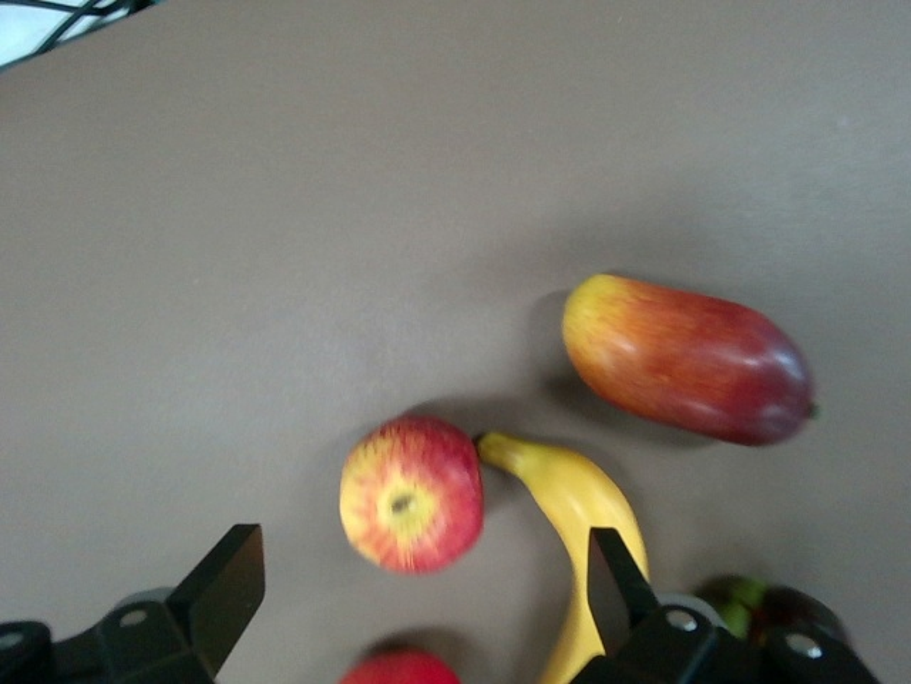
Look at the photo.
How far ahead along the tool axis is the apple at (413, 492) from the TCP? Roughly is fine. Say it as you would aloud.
seventy-eight millimetres

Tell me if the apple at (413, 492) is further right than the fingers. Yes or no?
no

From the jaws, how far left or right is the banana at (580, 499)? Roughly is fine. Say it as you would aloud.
right sixty-nine millimetres

